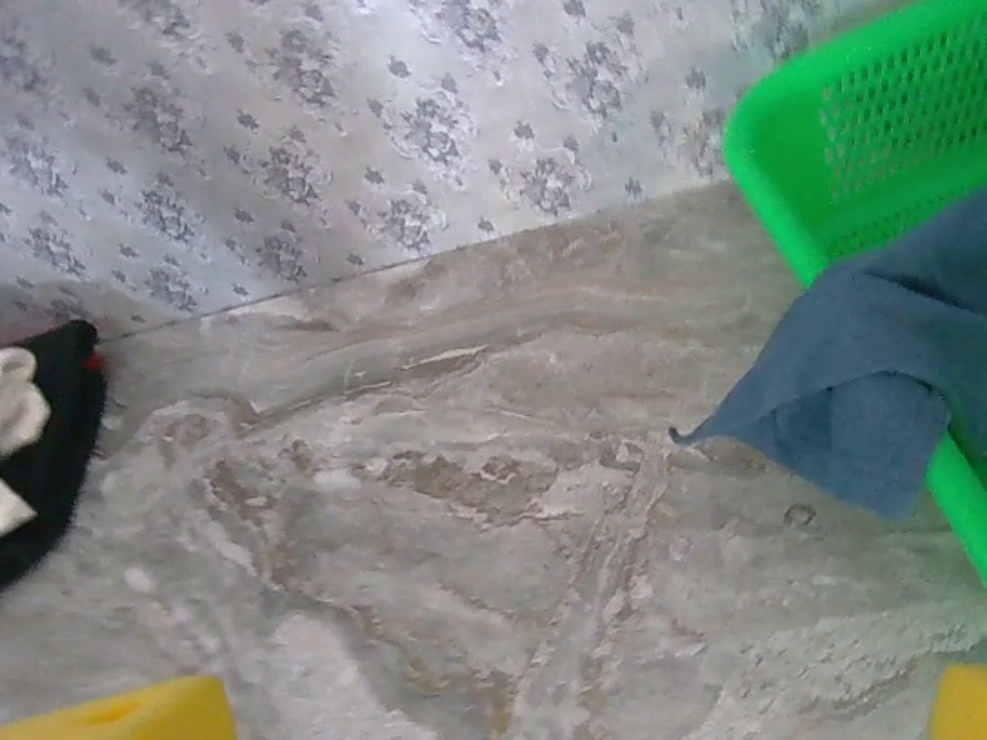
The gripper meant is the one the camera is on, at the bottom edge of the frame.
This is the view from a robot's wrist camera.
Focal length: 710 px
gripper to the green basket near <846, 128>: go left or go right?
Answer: I'd say right.
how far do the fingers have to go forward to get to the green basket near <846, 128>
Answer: 367 mm along the approach axis.
